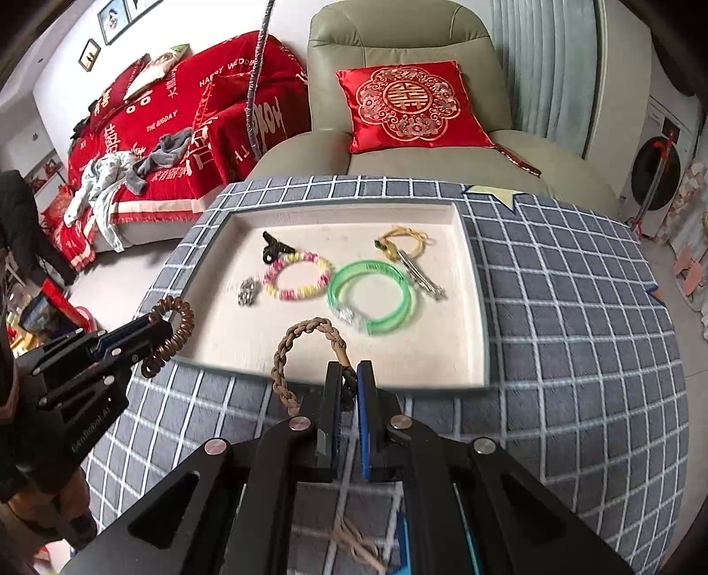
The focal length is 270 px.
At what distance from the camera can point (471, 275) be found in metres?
0.224

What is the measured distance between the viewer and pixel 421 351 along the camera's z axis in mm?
218

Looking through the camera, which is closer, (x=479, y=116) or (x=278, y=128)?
(x=479, y=116)

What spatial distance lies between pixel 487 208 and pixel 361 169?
1.333ft

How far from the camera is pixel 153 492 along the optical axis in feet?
0.130

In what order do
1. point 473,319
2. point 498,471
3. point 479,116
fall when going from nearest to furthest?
point 498,471 → point 473,319 → point 479,116

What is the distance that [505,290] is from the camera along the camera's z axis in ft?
0.791

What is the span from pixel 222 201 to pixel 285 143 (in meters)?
0.358

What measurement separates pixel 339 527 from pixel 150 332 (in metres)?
0.187

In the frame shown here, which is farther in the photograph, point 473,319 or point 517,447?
point 473,319

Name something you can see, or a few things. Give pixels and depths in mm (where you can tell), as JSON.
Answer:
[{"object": "silver clip", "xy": [423, 277], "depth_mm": 254}, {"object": "yellow cord", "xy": [405, 241]}, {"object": "tan braided rope bracelet", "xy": [305, 336]}, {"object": "grey checked cloth", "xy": [553, 310], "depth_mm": 218}, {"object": "green clear bangle", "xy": [372, 301]}, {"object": "red cushion", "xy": [412, 106], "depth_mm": 612}]

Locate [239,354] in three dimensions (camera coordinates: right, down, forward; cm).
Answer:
(-10.1, 4.9, 24.0)

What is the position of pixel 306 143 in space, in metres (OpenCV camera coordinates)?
(-0.110, -0.434, 0.650)

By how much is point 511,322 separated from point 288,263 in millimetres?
238

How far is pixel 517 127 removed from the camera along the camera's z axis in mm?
777

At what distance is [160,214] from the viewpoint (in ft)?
2.999

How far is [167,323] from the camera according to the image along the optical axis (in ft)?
0.518

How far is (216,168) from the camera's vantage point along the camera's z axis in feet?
2.428
